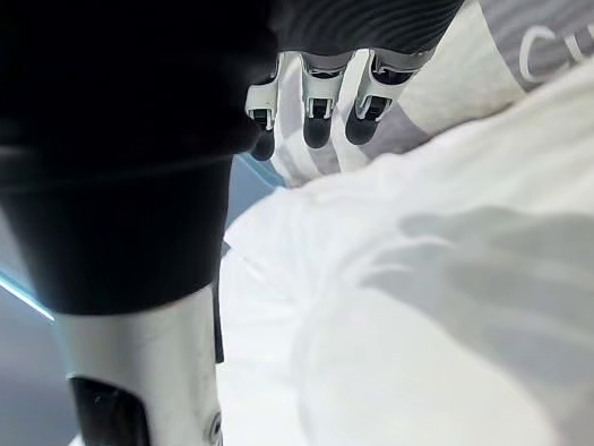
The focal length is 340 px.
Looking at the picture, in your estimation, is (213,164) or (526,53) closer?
(213,164)

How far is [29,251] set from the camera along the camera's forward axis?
4.7cm

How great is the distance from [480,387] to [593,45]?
282 mm

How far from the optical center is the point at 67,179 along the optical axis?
1.68 inches

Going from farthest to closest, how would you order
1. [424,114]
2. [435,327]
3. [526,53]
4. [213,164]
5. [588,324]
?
[424,114], [526,53], [435,327], [588,324], [213,164]

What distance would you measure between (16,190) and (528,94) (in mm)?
417

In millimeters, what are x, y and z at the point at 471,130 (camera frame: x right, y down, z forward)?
(186, -99, 381)

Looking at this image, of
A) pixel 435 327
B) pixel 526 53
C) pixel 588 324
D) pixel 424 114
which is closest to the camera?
pixel 588 324

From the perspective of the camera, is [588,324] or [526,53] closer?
[588,324]

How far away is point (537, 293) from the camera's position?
20.0cm

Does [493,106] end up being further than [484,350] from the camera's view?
Yes

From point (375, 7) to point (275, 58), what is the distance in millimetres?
38

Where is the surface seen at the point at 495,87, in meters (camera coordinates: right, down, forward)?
(0.203, -0.139, 0.367)

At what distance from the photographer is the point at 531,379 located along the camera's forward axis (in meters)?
0.177

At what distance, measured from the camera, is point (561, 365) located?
170 millimetres

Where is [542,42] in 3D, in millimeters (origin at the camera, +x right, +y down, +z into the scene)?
(214, -158, 313)

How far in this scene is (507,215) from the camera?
254 millimetres

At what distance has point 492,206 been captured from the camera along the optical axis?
0.273m

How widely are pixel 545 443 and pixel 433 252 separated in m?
0.155

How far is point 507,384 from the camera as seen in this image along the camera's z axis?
185 millimetres

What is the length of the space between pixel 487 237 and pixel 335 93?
0.163 meters

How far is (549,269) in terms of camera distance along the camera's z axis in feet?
0.667

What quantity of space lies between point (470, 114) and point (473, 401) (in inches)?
12.70
